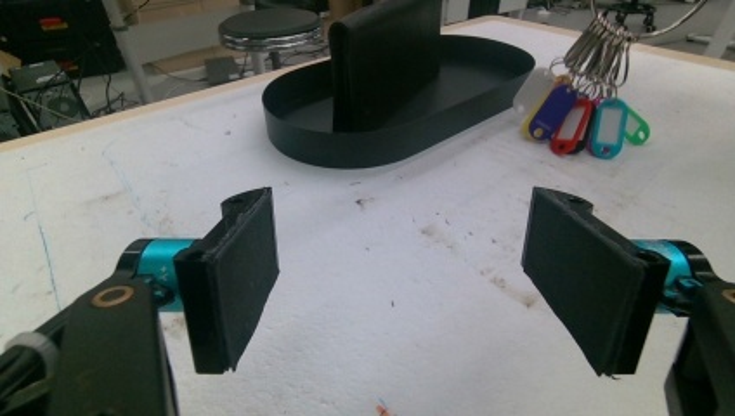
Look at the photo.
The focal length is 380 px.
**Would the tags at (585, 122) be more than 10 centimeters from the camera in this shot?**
Yes.

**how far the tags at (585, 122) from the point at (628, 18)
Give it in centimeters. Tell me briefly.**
About 351.1 centimeters apart.

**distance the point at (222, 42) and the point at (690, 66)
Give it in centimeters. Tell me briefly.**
roughly 107.4 centimeters

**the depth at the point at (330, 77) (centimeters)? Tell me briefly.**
That's 39.3 centimeters.

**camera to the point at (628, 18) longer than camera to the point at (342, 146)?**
Yes.

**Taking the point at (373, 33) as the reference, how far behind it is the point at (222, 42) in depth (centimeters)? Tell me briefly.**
The point at (222, 42) sits 80.5 centimeters further back.

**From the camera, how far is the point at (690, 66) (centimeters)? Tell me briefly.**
About 44.9 centimeters.

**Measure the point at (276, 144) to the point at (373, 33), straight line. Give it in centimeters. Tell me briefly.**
Around 11.4 centimeters.

